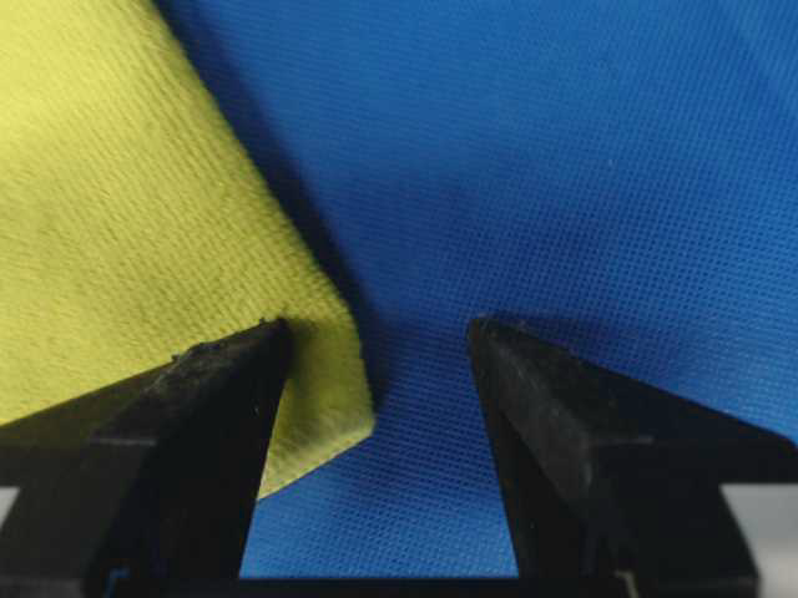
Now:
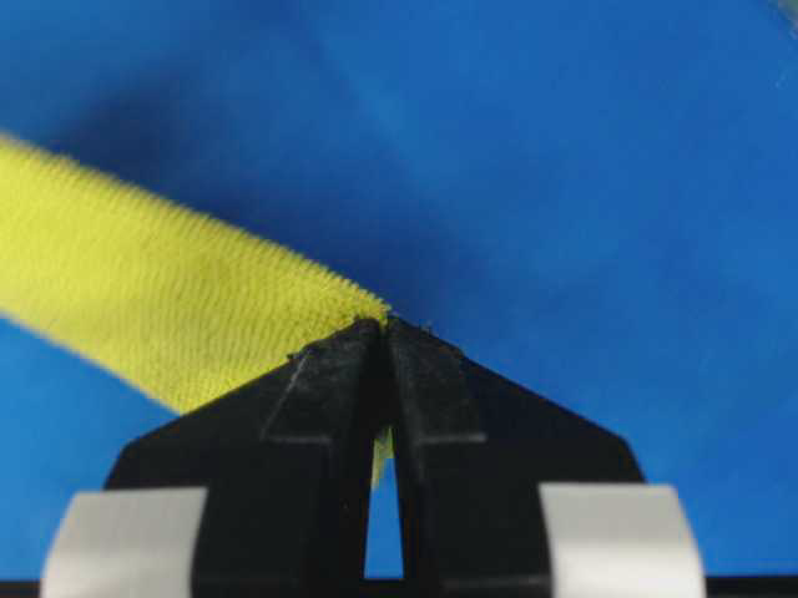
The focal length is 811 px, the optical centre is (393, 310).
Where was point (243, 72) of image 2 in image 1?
out of view
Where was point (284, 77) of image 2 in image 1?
out of view
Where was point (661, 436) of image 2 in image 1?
out of view
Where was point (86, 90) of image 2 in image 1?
out of view
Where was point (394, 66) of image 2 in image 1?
out of view
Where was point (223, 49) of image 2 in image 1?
out of view
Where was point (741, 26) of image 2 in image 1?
out of view
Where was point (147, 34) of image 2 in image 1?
out of view
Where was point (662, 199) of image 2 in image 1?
out of view
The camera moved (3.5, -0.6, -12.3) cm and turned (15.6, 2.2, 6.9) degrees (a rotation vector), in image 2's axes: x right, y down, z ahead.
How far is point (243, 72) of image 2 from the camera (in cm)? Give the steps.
In image 1: out of view, so can't triangulate
Depth ~ 33.1 cm
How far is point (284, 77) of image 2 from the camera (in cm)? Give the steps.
In image 1: out of view, so can't triangulate
Depth ~ 33.0 cm
